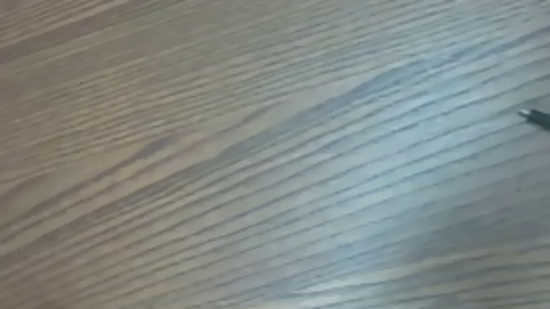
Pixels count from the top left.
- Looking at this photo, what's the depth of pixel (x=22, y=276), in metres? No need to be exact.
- Approx. 0.46 metres.
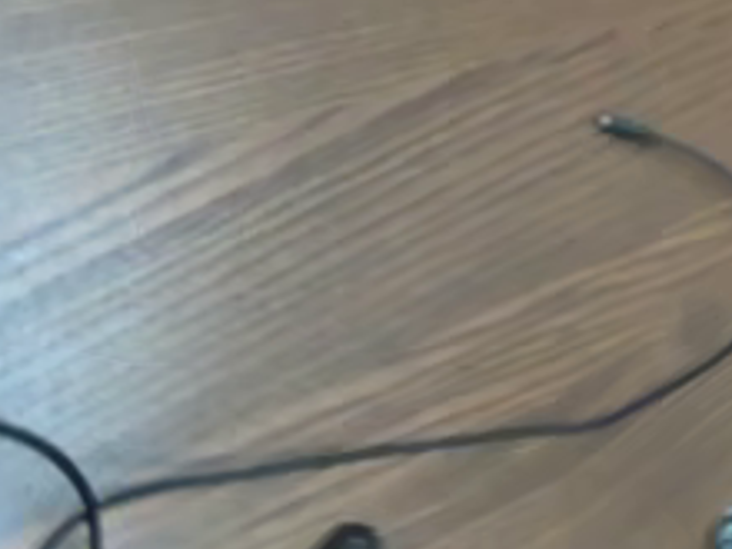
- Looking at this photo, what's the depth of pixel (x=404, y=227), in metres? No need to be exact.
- Approx. 0.53 metres.
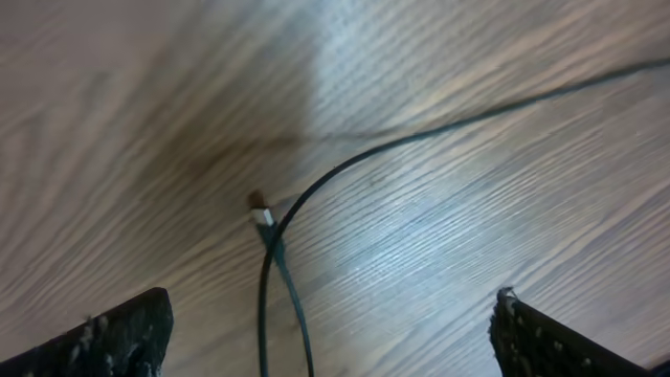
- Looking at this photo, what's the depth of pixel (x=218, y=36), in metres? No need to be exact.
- Approx. 0.19 metres.
